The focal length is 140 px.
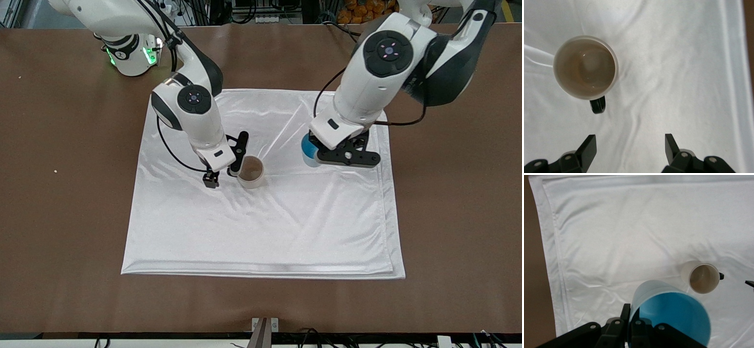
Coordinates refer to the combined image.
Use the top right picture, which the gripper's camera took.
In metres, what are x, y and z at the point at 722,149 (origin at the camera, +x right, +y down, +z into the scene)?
(0.203, 0.152, 0.336)

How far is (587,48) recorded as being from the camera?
27.2cm

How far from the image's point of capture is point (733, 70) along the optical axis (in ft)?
1.046

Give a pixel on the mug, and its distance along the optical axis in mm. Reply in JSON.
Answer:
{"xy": [585, 67], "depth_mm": 280}

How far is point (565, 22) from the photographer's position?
27.0cm

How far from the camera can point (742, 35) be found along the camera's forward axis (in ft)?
1.028

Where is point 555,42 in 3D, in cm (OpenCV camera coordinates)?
(-16.7, -8.8, 27.1)

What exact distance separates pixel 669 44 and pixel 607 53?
13.2cm

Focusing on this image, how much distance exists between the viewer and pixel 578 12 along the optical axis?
0.270m

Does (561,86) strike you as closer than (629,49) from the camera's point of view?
Yes

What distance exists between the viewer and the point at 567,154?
109 mm

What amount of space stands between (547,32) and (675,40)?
0.258 meters

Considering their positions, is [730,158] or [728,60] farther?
[730,158]

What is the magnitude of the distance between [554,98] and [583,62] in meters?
0.095

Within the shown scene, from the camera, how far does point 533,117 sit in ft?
0.919

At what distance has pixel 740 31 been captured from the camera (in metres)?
0.312

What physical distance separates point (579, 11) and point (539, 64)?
0.131 metres
